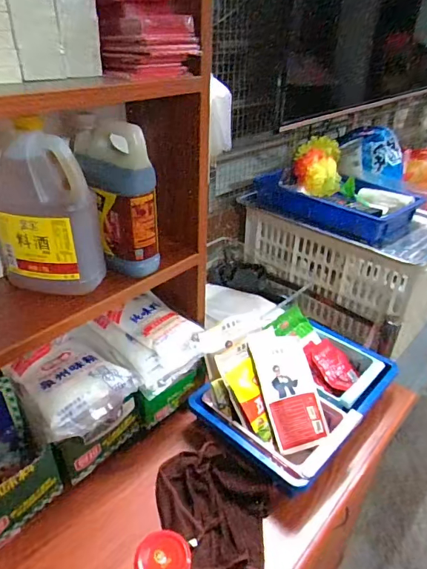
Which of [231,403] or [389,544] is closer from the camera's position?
[231,403]

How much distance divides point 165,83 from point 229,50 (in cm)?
40.3

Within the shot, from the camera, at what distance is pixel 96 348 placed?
2.372ft

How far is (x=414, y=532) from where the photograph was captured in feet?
5.173

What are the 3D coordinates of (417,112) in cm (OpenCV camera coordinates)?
(94.7, -79.9, 193.7)

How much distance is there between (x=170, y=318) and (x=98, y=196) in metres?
0.255

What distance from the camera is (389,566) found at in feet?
4.889

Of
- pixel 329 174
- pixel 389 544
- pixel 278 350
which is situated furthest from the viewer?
pixel 389 544

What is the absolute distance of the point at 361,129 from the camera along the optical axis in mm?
1247

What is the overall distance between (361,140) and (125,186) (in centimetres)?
91.2

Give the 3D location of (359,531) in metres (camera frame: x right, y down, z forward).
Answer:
(0.546, 0.921, 1.557)

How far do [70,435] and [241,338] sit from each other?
32.3 centimetres

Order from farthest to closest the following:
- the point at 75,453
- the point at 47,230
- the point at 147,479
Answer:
the point at 147,479
the point at 75,453
the point at 47,230

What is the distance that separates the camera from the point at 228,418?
73.2 centimetres

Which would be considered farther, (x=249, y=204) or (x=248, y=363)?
(x=249, y=204)

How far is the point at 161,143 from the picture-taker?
0.686 m

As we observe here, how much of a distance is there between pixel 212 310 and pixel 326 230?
0.349 metres

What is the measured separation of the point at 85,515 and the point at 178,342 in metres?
0.304

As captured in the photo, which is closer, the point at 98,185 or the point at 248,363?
the point at 98,185

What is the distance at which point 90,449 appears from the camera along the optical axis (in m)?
0.654

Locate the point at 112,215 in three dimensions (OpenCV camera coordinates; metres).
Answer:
(-0.148, -0.101, 0.611)

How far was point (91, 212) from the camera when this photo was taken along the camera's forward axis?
577mm

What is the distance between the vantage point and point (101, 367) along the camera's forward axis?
0.661 m
